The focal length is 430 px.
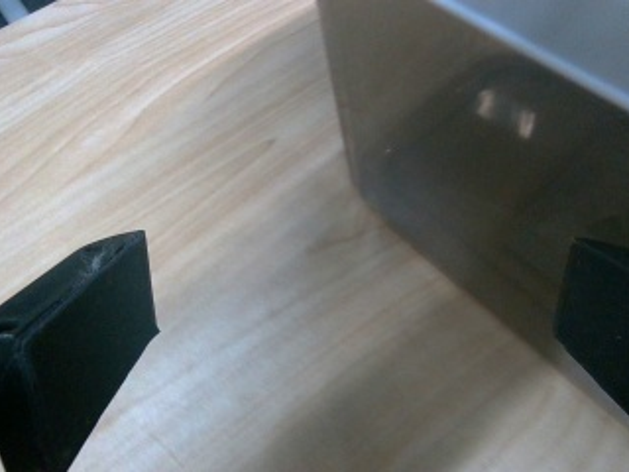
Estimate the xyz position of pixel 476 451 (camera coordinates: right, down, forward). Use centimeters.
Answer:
(5.3, 7.1, 13.9)

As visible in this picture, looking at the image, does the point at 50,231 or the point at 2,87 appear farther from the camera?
the point at 2,87

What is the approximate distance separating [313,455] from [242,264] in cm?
7.7

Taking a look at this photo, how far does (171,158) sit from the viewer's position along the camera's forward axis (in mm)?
207

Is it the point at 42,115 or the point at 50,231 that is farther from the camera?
the point at 42,115

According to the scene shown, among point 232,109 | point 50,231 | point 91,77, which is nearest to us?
point 50,231

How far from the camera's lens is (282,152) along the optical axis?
0.203 meters

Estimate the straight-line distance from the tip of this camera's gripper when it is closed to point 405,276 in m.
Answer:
0.062

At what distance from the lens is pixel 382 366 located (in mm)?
154

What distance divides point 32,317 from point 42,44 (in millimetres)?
266

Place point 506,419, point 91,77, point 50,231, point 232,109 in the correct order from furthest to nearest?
1. point 91,77
2. point 232,109
3. point 50,231
4. point 506,419

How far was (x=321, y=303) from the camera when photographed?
6.59 inches

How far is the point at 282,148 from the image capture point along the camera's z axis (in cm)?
20.4

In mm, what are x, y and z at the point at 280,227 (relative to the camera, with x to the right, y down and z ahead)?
(-15, -4, 185)

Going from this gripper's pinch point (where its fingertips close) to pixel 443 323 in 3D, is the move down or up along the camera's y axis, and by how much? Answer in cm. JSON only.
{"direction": "down", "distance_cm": 2.5}

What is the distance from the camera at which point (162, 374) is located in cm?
16.0

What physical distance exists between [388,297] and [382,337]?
1.6cm

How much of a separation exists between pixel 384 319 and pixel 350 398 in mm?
31

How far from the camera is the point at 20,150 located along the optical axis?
0.717ft

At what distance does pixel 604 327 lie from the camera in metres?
0.077

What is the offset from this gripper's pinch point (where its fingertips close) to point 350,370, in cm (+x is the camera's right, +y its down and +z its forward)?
(0.4, 4.1, 4.1)

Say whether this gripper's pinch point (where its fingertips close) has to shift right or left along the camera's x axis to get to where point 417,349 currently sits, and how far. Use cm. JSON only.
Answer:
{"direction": "right", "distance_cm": 2.8}

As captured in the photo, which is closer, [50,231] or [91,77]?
[50,231]

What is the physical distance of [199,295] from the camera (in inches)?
6.82

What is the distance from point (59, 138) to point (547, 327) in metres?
0.240

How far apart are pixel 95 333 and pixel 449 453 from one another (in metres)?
0.120

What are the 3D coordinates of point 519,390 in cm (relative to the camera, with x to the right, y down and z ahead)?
(7.1, 5.3, 14.7)
